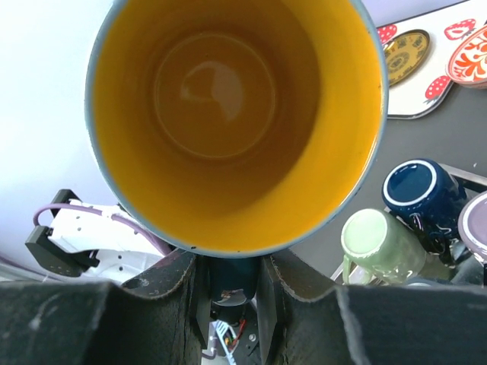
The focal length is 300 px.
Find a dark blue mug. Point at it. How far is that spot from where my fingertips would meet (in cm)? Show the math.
Where the fingertips would meet: pixel (235, 225), depth: about 14.9 cm
Dark blue mug: pixel (420, 192), depth: about 37.7 cm
Forward = object depth - fingertip depth = 37.7 - 14.9 = 22.8 cm
Right of the fingertips: about 22.9 cm
Down from the fingertips: about -1.1 cm
Total distance = sqrt(forward^2 + right^2 + down^2) = sqrt(22.8^2 + 22.9^2 + (-1.1)^2) = 32.3 cm
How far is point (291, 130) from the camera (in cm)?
13.9
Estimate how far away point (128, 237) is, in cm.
39.0
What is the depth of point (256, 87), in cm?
14.8
